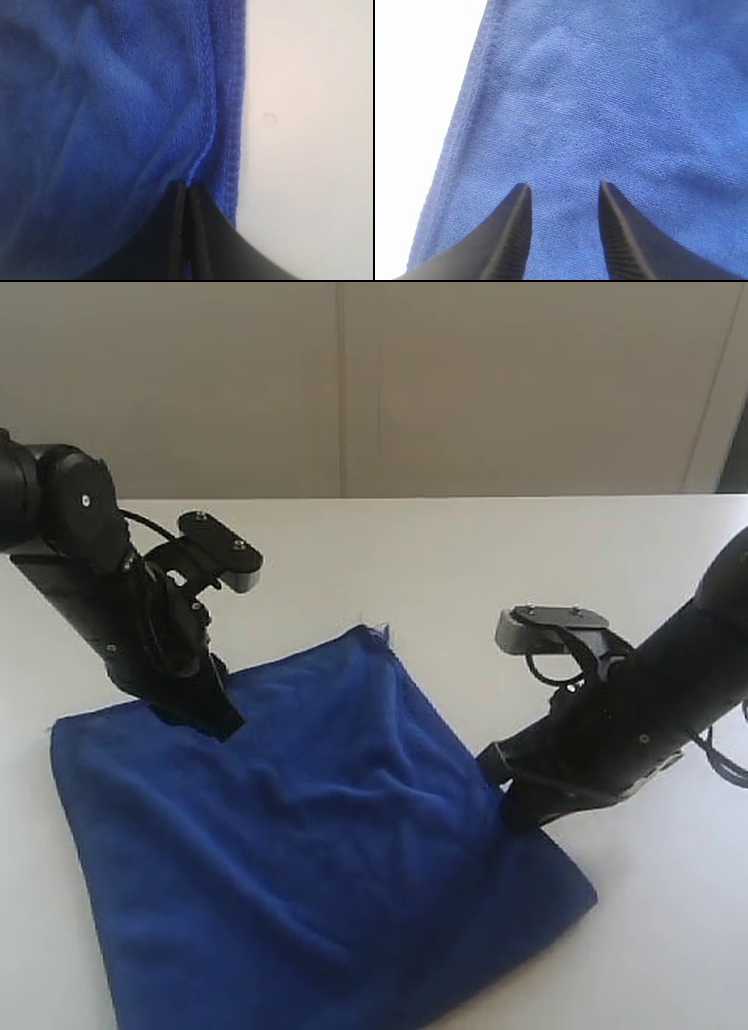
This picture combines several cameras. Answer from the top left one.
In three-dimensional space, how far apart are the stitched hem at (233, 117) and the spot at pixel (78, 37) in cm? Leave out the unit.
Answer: 8.5
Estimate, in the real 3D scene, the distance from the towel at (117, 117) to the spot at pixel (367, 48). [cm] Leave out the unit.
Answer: 10.6
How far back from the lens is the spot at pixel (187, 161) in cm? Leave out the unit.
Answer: 12.8
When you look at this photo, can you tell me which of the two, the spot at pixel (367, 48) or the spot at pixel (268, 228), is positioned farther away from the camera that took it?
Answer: spot at pixel (268, 228)
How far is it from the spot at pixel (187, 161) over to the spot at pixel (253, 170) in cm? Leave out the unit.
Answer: 2.9
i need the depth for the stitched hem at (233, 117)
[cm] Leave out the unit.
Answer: 12.3
